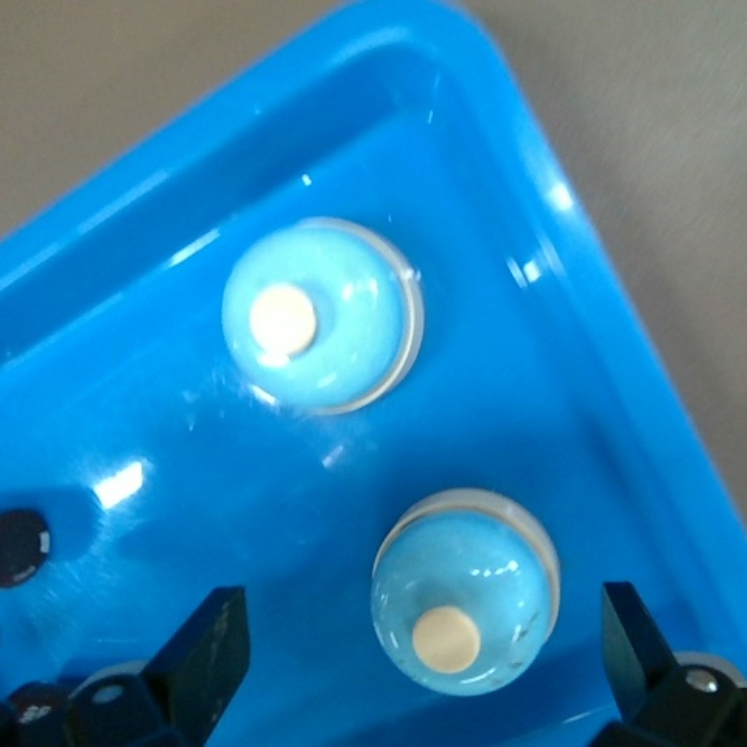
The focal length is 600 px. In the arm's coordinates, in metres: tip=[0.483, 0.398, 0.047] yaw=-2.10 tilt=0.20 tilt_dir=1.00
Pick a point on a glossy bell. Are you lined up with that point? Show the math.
Glossy bell: at (466, 587)
Going straight down, the gripper lands at: (433, 579)
Offset right in the image ≈ 0.010 m
Offset up in the image ≈ -0.002 m
Image right, in the arm's axes = (cos(yaw), sin(yaw)) = (cos(-2.10), sin(-2.10)) = (-0.505, -0.863)
Image up, in the arm's axes = (-sin(yaw), cos(yaw)) = (0.863, -0.505)
Move = offset right · image right + offset up · image up = 0.010 · (-0.505, -0.863) + (-0.002) · (0.863, -0.505) = (-0.007, -0.008) m
Target = tip + move = (0.483, 0.398) + (-0.007, -0.008) = (0.476, 0.390) m
Length of the move = √((-0.007)² + (-0.008)²) = 0.011 m
Lined up (within 0.02 m)? 0.011 < 0.02, so yes
